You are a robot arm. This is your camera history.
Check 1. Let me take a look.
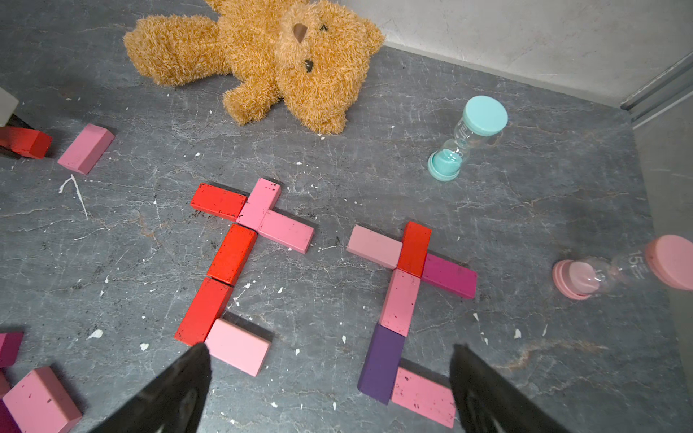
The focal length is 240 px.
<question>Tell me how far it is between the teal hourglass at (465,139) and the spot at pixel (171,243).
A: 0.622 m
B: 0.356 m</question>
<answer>B: 0.356 m</answer>
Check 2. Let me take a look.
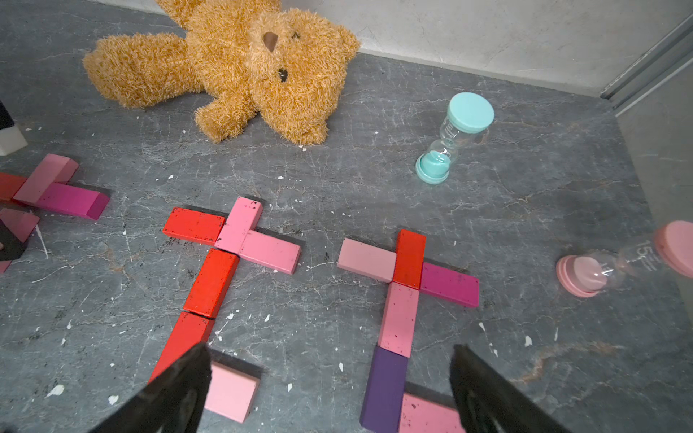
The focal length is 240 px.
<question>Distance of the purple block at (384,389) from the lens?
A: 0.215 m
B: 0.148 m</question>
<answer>A: 0.215 m</answer>
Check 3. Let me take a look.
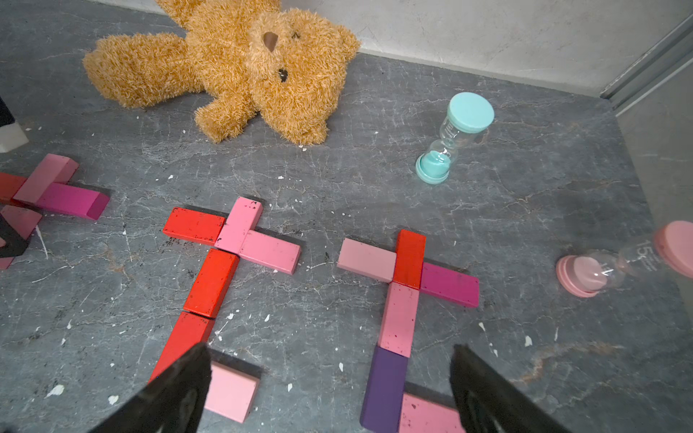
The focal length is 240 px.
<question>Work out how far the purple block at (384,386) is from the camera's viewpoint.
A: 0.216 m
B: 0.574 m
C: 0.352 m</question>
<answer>A: 0.216 m</answer>
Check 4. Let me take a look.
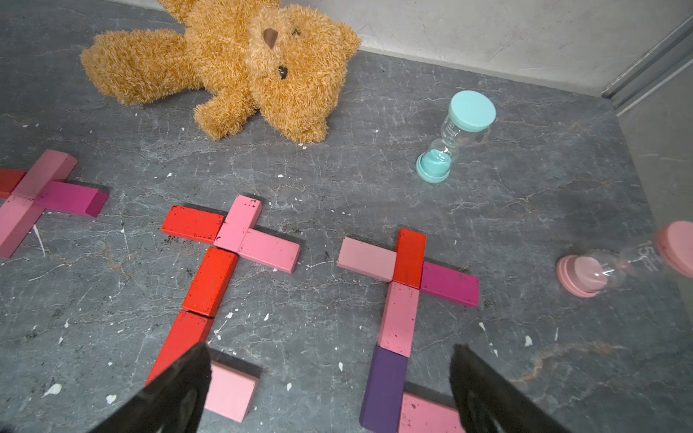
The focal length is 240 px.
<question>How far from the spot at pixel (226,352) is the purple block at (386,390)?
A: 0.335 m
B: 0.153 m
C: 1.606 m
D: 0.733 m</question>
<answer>B: 0.153 m</answer>
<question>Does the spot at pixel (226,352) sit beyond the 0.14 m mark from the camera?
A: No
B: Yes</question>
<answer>B: Yes</answer>
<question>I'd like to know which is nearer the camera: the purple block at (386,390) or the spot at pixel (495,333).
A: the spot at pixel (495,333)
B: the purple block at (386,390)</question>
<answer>B: the purple block at (386,390)</answer>
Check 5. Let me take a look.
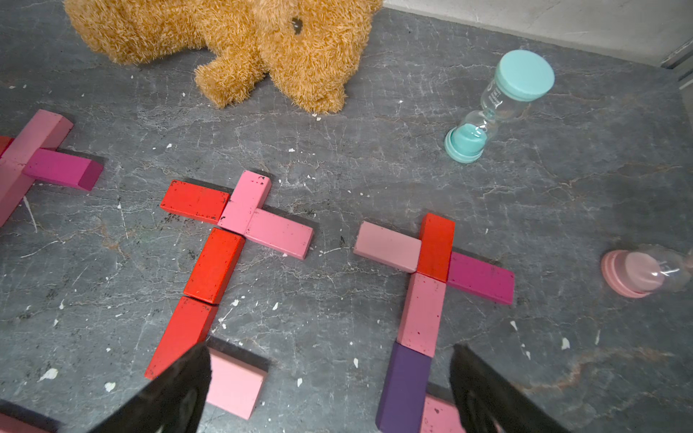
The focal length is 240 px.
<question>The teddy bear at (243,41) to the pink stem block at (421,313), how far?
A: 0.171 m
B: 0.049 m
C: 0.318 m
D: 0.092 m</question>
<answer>C: 0.318 m</answer>
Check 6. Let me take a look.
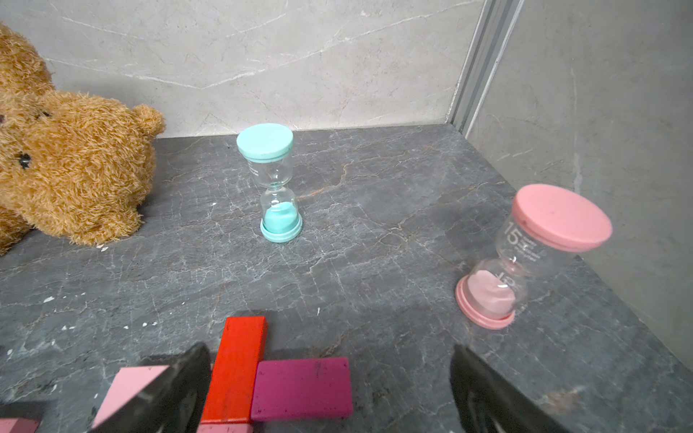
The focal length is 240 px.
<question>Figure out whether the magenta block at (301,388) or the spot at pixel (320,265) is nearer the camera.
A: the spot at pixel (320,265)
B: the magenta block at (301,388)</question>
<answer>B: the magenta block at (301,388)</answer>
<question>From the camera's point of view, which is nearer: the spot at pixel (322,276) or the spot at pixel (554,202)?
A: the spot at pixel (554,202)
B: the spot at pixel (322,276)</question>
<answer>A: the spot at pixel (554,202)</answer>
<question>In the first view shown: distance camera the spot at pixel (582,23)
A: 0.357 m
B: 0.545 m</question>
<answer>A: 0.357 m</answer>
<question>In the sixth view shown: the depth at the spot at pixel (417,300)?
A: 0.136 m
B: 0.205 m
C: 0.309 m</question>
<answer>B: 0.205 m</answer>
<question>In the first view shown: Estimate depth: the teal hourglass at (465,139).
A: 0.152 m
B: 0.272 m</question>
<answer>B: 0.272 m</answer>
